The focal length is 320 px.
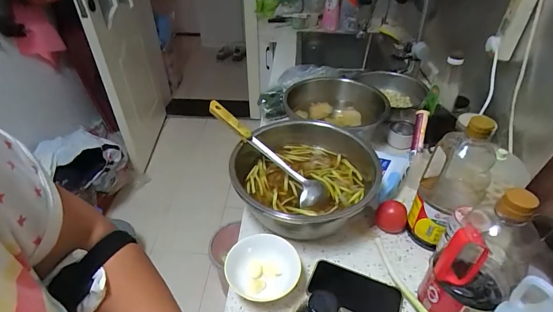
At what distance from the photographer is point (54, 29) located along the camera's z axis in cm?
154.3

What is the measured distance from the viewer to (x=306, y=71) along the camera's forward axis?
3.462 ft

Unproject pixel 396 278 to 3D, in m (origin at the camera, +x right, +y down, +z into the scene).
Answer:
(0.210, 0.214, 0.568)

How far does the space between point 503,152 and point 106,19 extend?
1.629 meters

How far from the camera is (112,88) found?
5.542 ft

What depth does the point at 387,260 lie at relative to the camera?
60.4cm

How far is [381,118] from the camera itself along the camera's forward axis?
81.3 cm

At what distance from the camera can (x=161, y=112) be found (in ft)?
7.893

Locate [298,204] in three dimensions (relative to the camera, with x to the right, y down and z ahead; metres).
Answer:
(0.043, 0.097, 0.638)

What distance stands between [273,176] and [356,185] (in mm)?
174

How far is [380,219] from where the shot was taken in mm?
649

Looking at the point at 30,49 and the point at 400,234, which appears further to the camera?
the point at 30,49

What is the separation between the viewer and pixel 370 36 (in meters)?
1.469

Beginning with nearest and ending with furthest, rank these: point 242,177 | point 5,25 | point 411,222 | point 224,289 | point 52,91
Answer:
point 411,222 → point 242,177 → point 224,289 → point 5,25 → point 52,91

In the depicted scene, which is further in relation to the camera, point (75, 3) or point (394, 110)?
point (75, 3)

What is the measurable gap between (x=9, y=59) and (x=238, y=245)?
149.9 centimetres

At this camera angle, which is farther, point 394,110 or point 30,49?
point 30,49

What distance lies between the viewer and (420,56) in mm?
1144

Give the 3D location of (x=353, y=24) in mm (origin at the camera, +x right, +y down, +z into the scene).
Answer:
(358, -609, 1496)

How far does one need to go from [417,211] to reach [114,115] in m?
1.690

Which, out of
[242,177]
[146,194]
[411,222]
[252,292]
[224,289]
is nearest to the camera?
[252,292]

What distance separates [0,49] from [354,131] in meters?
1.557

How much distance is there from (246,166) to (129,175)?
4.513 feet
